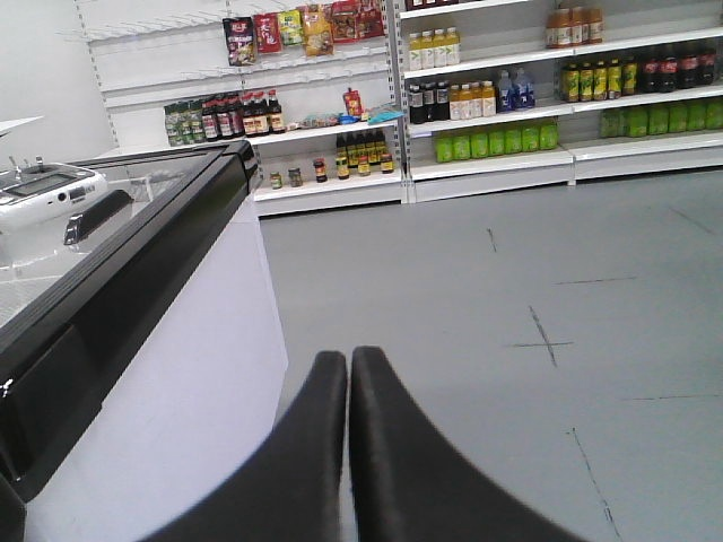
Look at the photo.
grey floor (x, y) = (475,340)
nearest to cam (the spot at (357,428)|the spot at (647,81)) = spot at (357,428)
